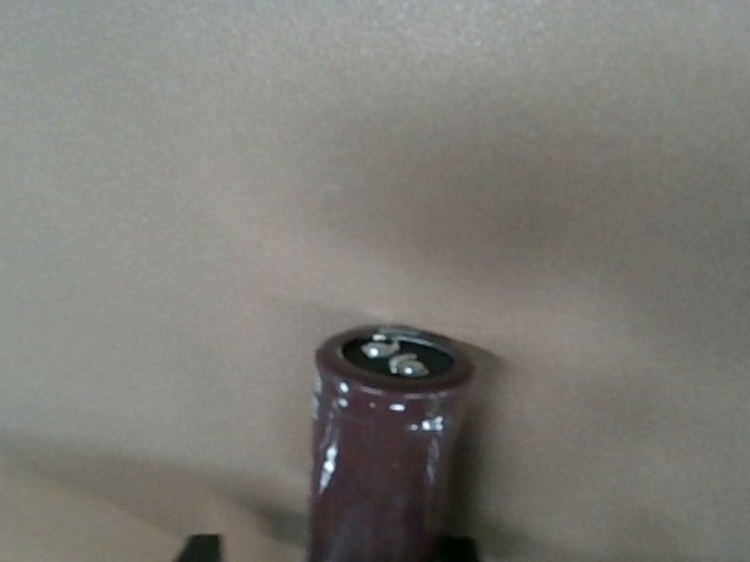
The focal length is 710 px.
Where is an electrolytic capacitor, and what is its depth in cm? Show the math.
Location: (385, 497)
Edge pixels: (311, 489), (452, 497)
Size in pixels = √((452 − 311)² + (497 − 489)²) = 141 px
Real size ≈ 2.8 cm
Distance = focal length × real size ÷ size in pixels = 710 × 2.8 ÷ 141 = 14.1 cm
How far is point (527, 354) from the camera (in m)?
0.141
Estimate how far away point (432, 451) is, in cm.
12.9
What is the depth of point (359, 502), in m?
0.133
